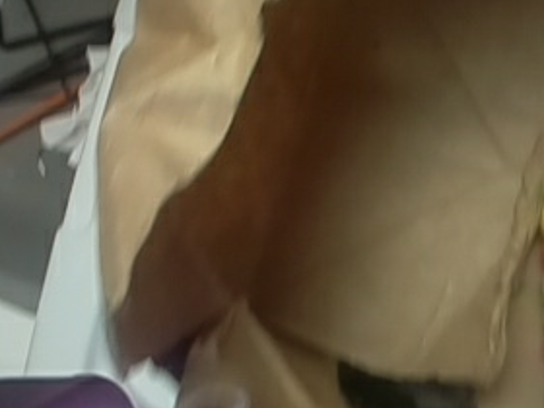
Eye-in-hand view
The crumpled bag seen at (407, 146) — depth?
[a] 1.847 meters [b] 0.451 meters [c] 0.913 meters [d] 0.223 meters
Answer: [d] 0.223 meters
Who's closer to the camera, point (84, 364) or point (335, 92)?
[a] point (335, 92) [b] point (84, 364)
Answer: [a] point (335, 92)
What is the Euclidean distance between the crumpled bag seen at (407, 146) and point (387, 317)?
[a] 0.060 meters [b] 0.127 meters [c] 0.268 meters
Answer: [a] 0.060 meters
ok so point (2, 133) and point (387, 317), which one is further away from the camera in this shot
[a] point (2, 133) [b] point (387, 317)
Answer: [a] point (2, 133)
